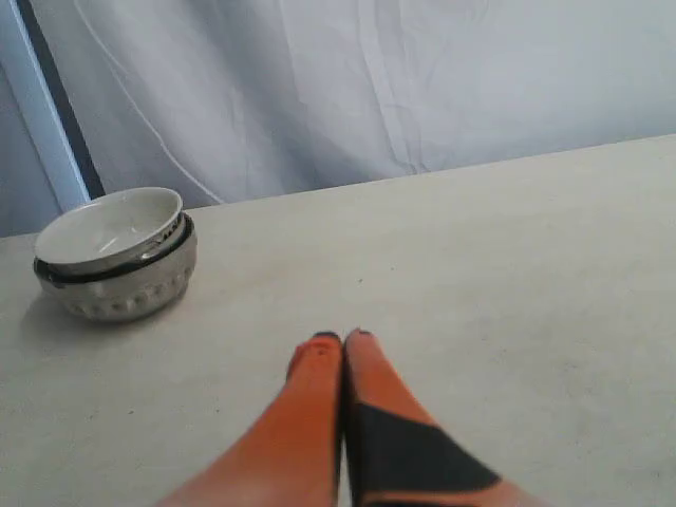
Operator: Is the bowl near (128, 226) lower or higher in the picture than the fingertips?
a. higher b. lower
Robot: a
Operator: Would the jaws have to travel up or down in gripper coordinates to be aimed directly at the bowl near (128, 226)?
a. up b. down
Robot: b
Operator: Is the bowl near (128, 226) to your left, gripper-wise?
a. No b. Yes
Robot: b
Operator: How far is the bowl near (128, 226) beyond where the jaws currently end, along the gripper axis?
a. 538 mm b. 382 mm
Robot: b
